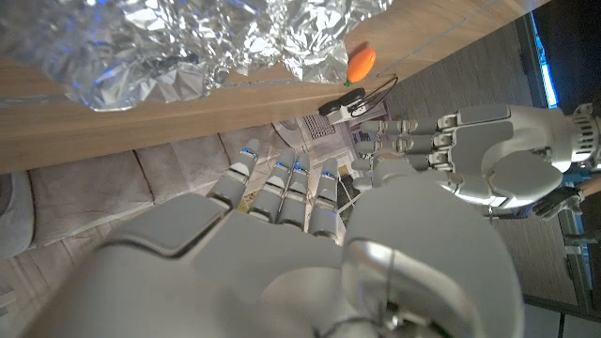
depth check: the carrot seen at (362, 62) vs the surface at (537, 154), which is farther carrot seen at (362, 62)
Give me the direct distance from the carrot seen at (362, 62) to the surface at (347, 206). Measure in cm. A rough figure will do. 46
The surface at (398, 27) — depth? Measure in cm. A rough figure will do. 32
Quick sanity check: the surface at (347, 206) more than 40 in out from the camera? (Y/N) N.
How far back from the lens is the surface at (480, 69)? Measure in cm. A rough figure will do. 152
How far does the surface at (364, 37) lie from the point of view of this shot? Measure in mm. 313
